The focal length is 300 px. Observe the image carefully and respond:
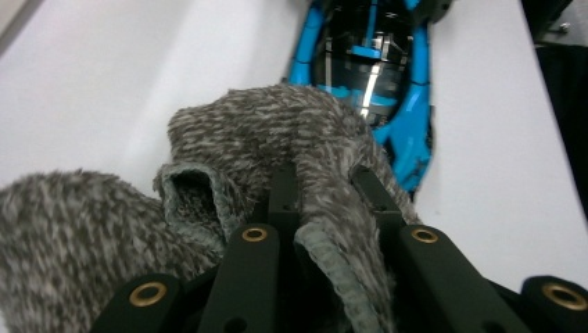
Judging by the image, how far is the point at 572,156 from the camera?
0.729 feet

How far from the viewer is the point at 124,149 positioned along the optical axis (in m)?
0.141

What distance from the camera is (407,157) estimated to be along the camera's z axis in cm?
9.8

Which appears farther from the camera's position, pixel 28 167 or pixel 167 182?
pixel 28 167

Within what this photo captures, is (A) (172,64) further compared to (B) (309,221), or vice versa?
(A) (172,64)

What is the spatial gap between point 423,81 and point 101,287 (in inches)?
5.48

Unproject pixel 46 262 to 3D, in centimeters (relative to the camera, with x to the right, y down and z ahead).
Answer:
(-6.7, 2.6, 8.1)

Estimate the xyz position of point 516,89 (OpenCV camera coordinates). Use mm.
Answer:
(122, -42, 164)

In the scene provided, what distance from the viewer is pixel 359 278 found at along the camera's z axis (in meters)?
0.066

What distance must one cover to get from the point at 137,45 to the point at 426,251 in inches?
7.00

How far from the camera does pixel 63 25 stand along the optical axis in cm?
17.1

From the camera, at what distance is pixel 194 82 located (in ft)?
0.520

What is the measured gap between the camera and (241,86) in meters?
0.158

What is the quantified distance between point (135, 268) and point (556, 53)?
0.399m

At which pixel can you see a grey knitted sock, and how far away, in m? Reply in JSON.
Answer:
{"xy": [278, 146], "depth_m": 0.097}

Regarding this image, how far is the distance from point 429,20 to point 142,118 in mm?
150

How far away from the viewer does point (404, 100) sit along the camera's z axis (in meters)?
0.125

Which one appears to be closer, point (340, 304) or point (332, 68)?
point (340, 304)
